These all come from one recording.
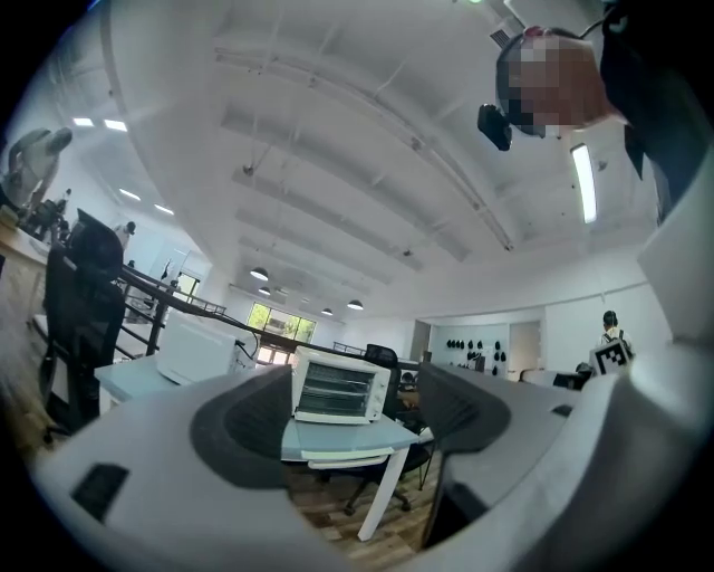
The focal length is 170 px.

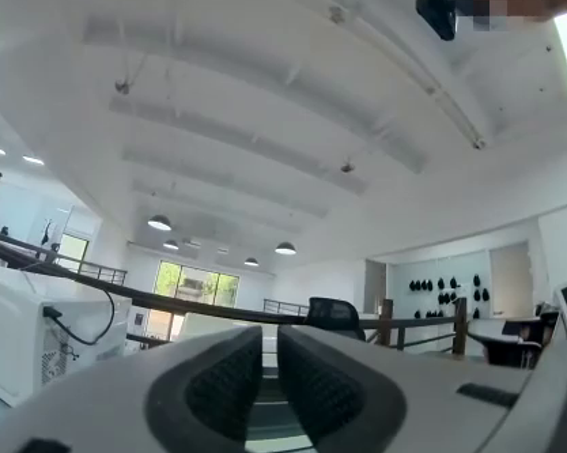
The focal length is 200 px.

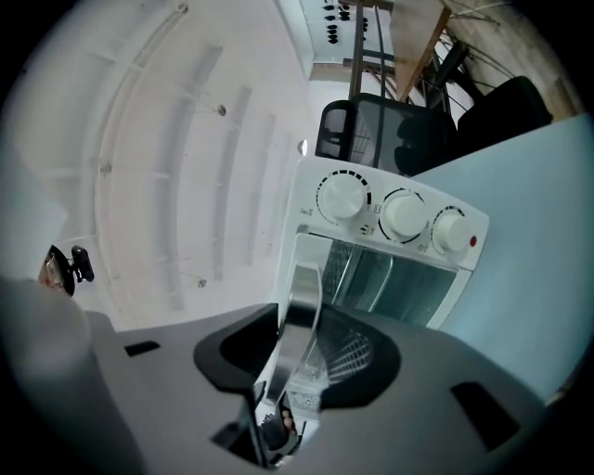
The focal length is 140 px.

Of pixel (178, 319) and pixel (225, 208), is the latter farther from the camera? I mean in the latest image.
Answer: Yes
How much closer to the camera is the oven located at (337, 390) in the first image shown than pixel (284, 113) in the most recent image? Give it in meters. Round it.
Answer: 3.0 m
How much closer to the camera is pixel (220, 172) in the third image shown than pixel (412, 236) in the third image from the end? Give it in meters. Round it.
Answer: 0.8 m
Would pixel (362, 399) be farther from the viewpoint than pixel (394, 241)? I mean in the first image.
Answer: No
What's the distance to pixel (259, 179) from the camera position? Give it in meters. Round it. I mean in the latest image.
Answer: Roughly 4.1 m
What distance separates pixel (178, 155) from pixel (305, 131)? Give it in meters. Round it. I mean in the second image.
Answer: Roughly 2.6 m
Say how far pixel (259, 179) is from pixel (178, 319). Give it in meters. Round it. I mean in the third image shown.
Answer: Roughly 4.3 m
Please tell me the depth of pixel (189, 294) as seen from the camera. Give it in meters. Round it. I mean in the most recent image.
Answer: Roughly 2.6 m
